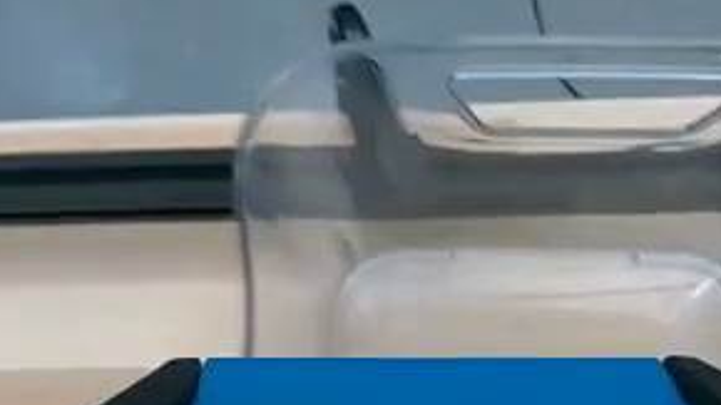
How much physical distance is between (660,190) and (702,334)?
51 mm

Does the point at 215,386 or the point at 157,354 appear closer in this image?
the point at 215,386

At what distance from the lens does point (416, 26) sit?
1.339 meters

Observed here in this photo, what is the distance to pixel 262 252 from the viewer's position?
283 millimetres

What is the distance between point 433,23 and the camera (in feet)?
4.396

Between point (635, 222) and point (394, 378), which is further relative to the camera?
point (635, 222)

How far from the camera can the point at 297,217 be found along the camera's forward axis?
0.284 metres

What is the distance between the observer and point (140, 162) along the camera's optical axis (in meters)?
0.282

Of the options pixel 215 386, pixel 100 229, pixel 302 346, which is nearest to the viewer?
pixel 215 386

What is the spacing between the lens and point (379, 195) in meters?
0.273

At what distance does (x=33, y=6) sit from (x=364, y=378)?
1.449m

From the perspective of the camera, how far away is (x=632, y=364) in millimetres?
100

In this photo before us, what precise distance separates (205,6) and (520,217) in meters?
1.185

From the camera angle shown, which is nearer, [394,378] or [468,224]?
[394,378]

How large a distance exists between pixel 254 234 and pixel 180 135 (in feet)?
0.149

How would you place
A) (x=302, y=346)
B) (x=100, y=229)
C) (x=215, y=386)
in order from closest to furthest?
(x=215, y=386)
(x=302, y=346)
(x=100, y=229)

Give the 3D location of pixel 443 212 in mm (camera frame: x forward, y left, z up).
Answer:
(274, -28, -4)

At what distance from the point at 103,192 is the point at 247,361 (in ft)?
0.644

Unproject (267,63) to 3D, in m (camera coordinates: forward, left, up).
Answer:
(1.322, 0.149, 0.222)

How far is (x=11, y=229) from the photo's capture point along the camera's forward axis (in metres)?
0.292

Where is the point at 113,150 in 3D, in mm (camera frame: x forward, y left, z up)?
(287, 87, 18)

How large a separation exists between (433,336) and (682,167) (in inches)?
3.98

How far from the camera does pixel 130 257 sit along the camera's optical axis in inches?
11.23
